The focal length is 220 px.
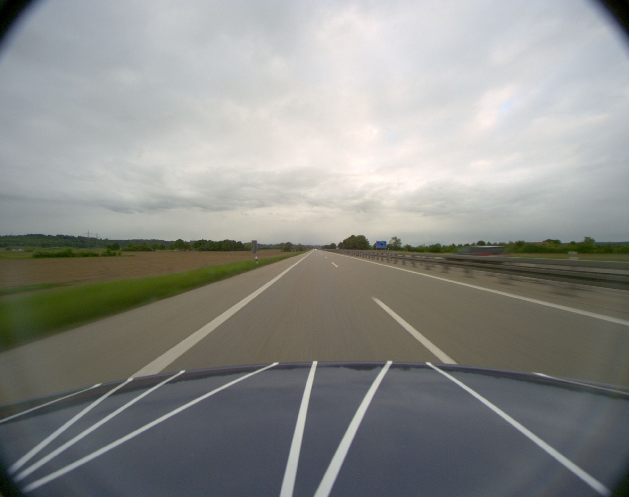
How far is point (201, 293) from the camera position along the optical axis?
9022mm

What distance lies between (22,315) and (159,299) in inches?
113

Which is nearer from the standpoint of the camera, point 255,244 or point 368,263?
point 368,263

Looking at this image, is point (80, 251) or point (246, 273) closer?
point (246, 273)

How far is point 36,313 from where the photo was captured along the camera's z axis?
574 centimetres

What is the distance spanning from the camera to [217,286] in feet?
35.4

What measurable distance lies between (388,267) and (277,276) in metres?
8.58

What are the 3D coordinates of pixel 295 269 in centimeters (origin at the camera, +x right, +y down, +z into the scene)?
(-170, 151, 1817)

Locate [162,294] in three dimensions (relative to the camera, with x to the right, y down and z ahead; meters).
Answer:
(-5.49, 1.55, 7.89)

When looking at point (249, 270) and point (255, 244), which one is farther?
point (255, 244)

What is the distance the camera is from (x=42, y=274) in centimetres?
2542

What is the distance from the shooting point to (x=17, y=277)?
76.0 feet

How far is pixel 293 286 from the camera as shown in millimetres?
9809

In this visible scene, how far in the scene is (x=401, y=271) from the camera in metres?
13.9

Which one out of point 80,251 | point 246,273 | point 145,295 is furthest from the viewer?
point 80,251

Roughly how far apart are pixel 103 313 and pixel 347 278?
916 cm

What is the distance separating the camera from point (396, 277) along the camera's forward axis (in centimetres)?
1121

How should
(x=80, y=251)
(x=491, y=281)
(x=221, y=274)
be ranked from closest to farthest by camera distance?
(x=491, y=281) → (x=221, y=274) → (x=80, y=251)

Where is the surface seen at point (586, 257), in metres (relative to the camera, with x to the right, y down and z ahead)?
(23.28, 0.55, 18.99)

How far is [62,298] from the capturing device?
248 inches

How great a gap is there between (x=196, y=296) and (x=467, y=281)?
11.1 m

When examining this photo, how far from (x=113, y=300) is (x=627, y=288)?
12.9 m

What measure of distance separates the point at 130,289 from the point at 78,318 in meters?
3.00
